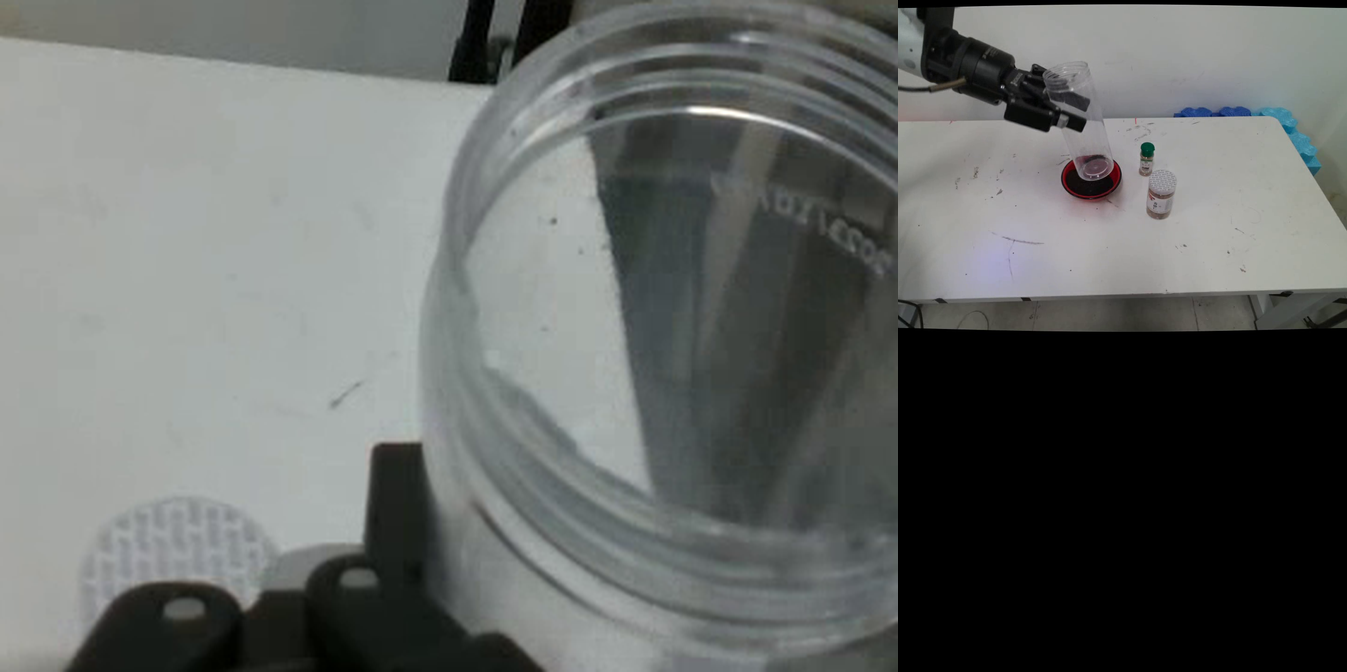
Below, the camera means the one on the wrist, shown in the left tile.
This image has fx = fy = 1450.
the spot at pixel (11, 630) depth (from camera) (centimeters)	56.7
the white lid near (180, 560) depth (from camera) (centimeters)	46.1
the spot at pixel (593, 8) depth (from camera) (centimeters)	125.6
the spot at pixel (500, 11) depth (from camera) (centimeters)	123.5
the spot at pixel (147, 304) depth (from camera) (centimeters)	70.2
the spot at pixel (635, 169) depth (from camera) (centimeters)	18.0
